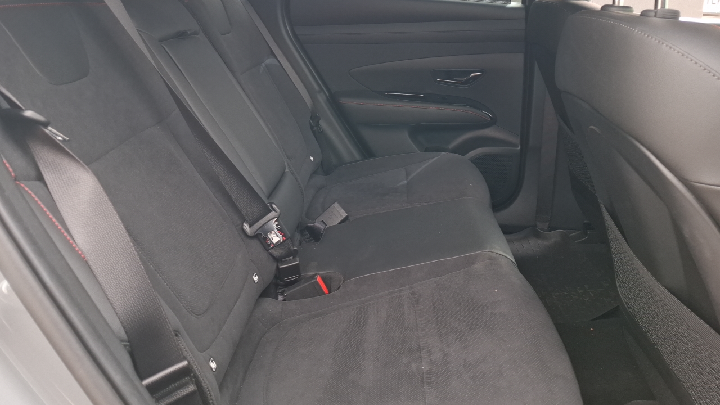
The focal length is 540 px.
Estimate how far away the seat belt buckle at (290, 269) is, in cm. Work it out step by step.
Edge pixels: (289, 257), (289, 286)
Actual size ≈ 5.6 cm
Apparent size = 286 - 257 = 29 px
Depth = focal length * actual size / apparent size = 540 * 5.6 / 29 = 104.3 cm
